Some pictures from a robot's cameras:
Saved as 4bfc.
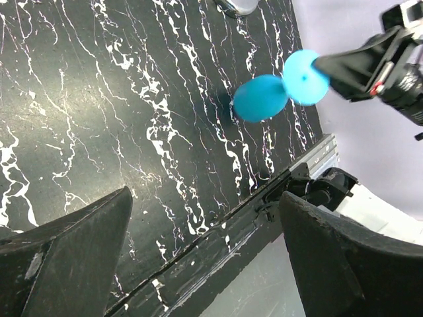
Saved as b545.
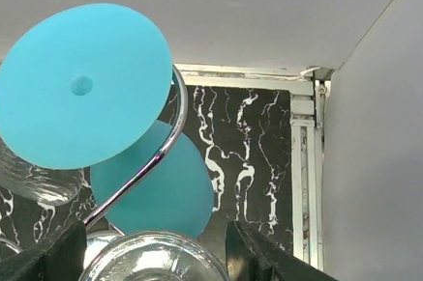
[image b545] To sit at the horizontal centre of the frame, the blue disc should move right.
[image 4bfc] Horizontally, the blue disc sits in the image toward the right.
